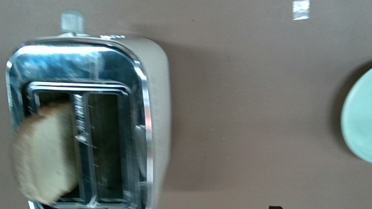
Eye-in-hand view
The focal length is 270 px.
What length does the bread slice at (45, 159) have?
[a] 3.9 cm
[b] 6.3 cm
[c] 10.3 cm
c
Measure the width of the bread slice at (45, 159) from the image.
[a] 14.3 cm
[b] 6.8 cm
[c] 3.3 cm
b
